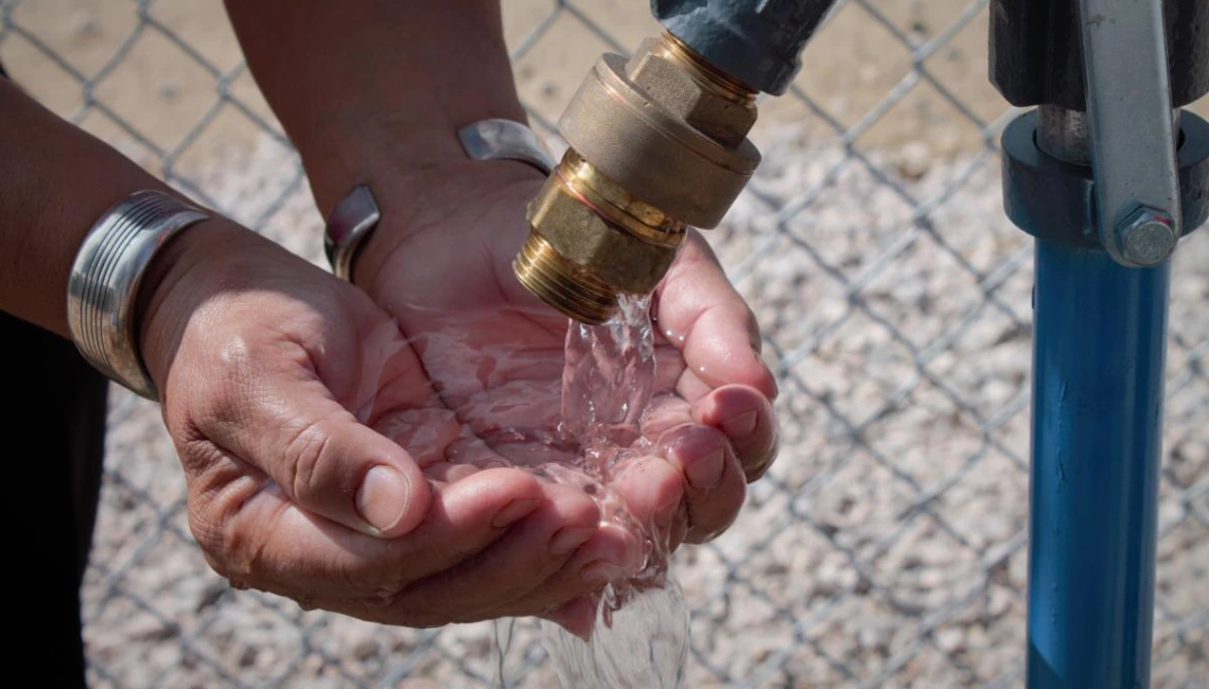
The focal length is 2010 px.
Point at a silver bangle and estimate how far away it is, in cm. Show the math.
Position in the image: (475, 148)
Edges: (322, 243), (531, 129)
Size in the image = √((531 − 322)² + (243 − 129)²) = 238 px
Real size ≈ 9.3 cm
Distance = focal length × real size ÷ size in the image = 2010 × 9.3 ÷ 238 = 78.5 cm
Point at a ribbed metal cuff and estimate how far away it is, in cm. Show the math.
Position in the image: (121, 283)
Edges: (100, 370), (143, 191)
Size in the image = √((143 − 100)² + (370 − 191)²) = 184 px
Real size ≈ 6.1 cm
Distance = focal length × real size ÷ size in the image = 2010 × 6.1 ÷ 184 = 66.6 cm
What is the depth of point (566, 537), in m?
0.613
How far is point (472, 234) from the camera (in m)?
0.757
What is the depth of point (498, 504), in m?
0.601
